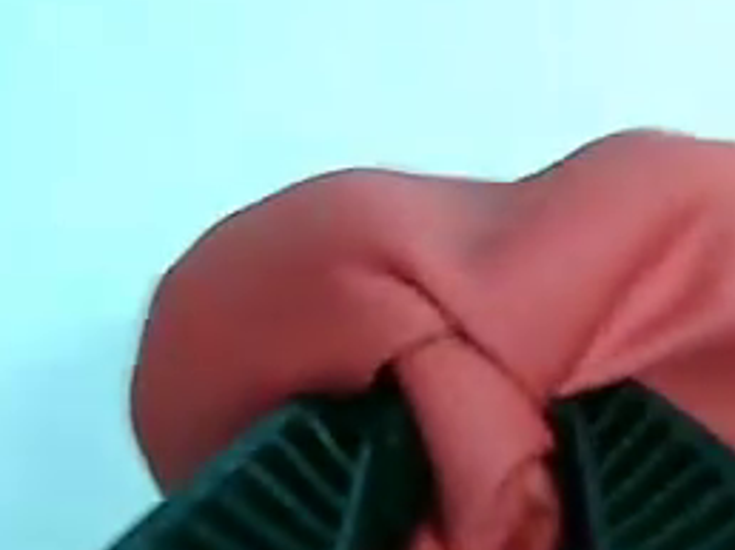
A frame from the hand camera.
**Pick the nearer of the spot at pixel (539, 522) and the spot at pixel (69, 337).**
spot at pixel (539, 522)

**Pick the nearer of the spot at pixel (12, 69) and the spot at pixel (508, 331).**
spot at pixel (508, 331)

**Pick the nearer of the spot at pixel (317, 454) and the spot at pixel (166, 249).**
spot at pixel (317, 454)

**What depth does the camera see the spot at pixel (112, 64) at? I need it in mm. No need to be exact.**
474

